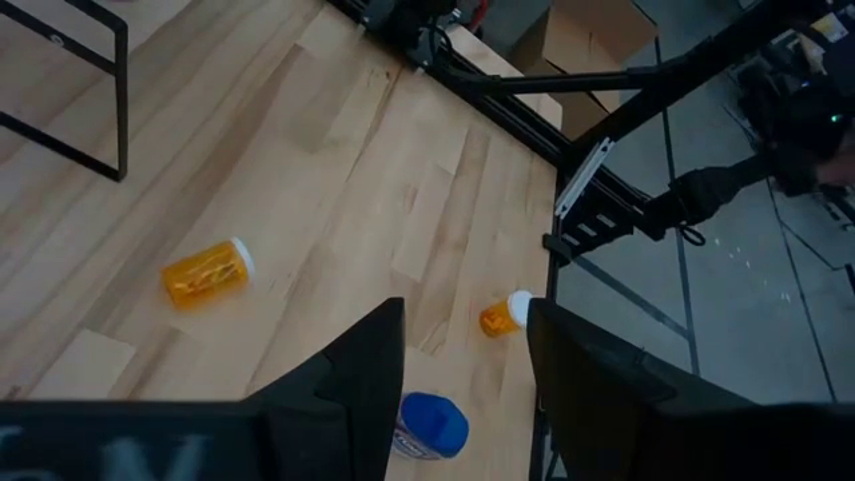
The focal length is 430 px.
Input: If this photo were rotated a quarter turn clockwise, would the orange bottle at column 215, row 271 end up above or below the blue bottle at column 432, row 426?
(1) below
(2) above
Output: (2)
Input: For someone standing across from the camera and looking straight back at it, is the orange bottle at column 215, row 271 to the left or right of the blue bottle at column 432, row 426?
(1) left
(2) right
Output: (2)
